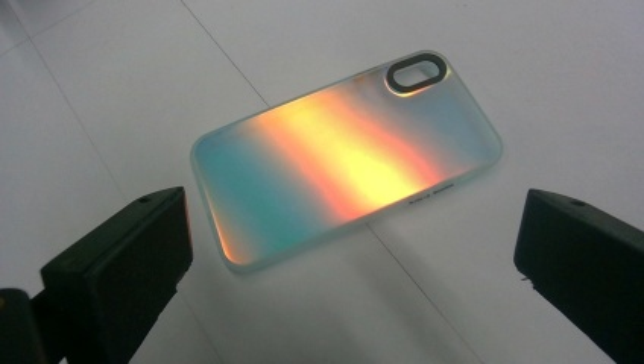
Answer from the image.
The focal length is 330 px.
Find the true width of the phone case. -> About 0.073 m
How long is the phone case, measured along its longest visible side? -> About 0.149 m
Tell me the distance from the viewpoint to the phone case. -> About 0.169 m
